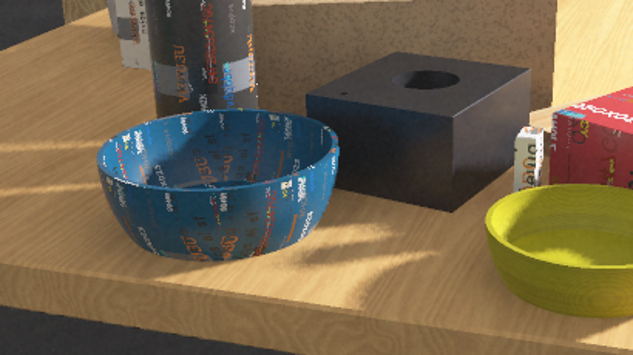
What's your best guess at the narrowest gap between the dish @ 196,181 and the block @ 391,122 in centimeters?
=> Approximately 0.4 cm
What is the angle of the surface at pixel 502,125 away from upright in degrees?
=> Approximately 0°
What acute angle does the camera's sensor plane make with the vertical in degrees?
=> Approximately 21°
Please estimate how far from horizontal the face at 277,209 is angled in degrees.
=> Approximately 81°
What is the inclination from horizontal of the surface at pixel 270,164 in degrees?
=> Approximately 68°
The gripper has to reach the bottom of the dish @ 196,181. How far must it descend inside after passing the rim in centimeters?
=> Approximately 4.2 cm
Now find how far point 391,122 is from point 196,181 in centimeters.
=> Approximately 12.9 cm
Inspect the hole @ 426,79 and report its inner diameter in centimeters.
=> Approximately 4.1 cm
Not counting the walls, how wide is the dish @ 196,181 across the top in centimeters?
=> Approximately 12.7 cm
